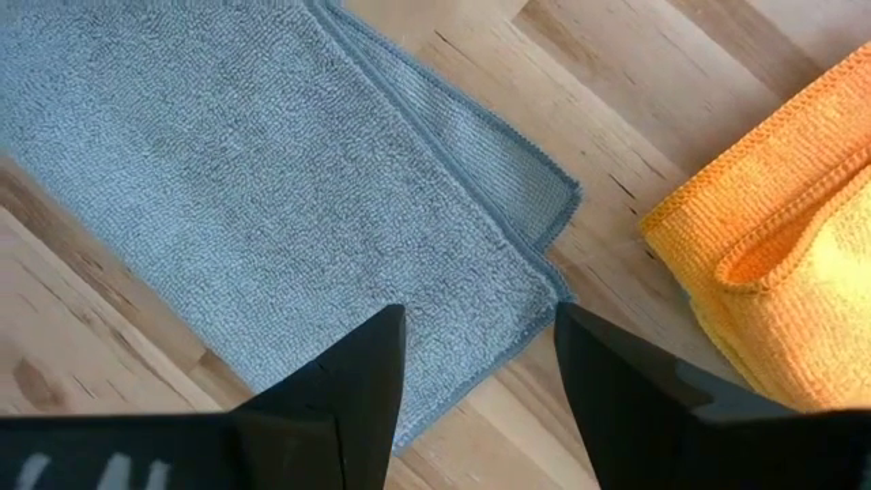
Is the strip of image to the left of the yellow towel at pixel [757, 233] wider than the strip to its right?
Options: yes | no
yes
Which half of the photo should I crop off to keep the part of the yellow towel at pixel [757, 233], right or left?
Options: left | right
left
